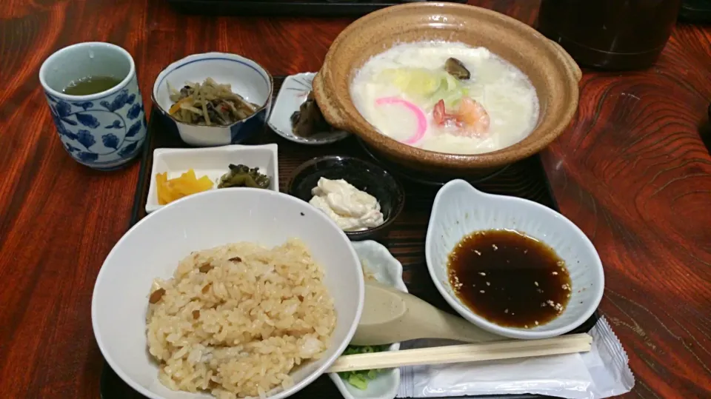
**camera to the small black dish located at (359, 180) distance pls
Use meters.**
0.479 m

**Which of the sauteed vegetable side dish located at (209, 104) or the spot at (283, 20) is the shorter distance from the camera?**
the sauteed vegetable side dish located at (209, 104)

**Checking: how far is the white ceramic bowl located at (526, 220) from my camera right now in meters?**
0.456 m

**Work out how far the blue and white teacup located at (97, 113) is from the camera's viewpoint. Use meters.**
0.444 m

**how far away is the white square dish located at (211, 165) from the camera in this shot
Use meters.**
0.489 m

